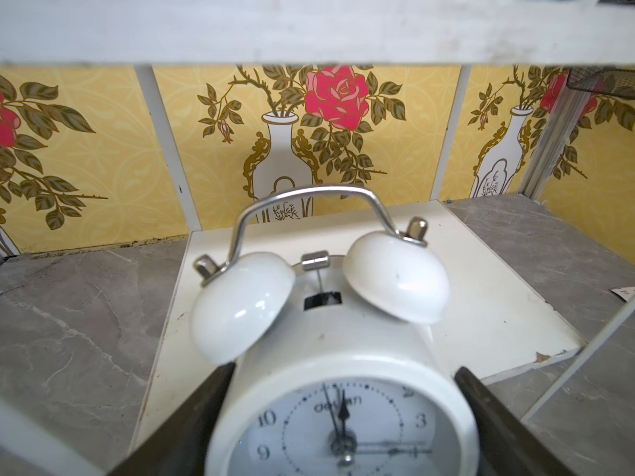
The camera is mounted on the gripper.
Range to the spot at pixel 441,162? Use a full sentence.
The spot at pixel 441,162 sits 0.299 m from the camera.
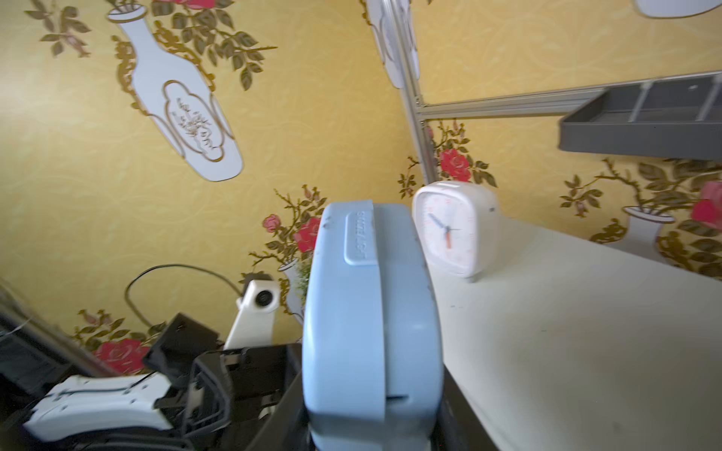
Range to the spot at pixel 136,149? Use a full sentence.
The spot at pixel 136,149 sits 0.536 m from the camera.
